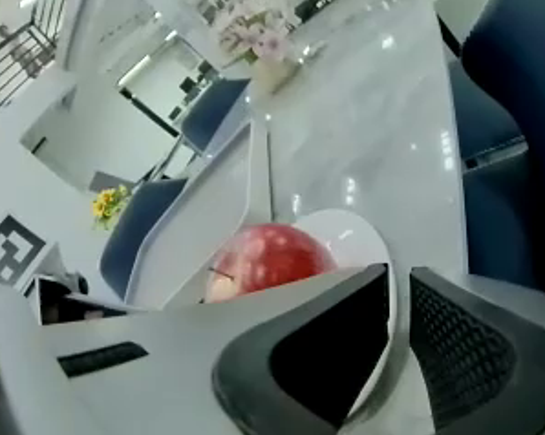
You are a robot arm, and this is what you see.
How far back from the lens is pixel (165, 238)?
Along the camera's viewing axis, pixel (165, 238) is 57.4 cm out.
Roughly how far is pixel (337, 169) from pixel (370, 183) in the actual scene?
The distance from pixel (337, 169) to pixel (370, 183) is 5.4 cm.
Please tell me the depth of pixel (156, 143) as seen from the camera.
The distance from the camera to pixel (156, 143) is 610.7 cm.
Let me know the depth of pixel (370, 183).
Pixel (370, 183) is at a depth of 21.2 cm.
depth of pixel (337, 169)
The distance between the lens and pixel (337, 169) is 25.9 cm.
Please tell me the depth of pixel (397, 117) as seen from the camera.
Measured from the camera, pixel (397, 117) is 22.0 cm away.
